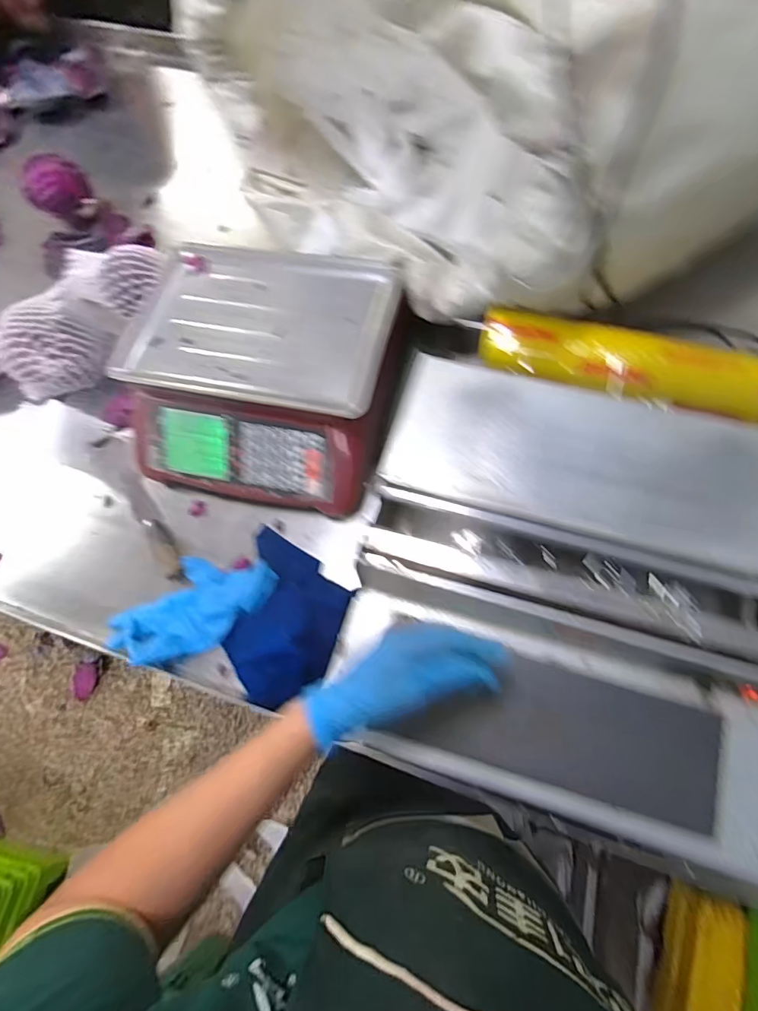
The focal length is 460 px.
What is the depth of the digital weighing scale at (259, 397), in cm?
64.1
